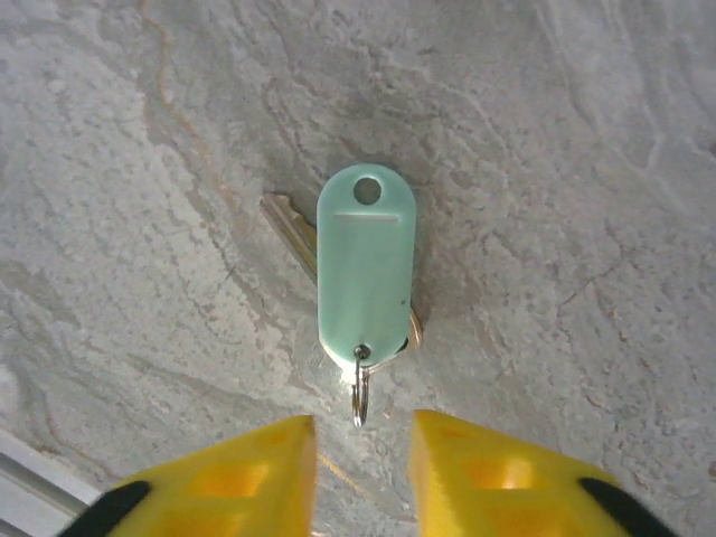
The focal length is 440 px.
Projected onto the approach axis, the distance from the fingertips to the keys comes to 22 millimetres.
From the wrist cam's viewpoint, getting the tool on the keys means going up.
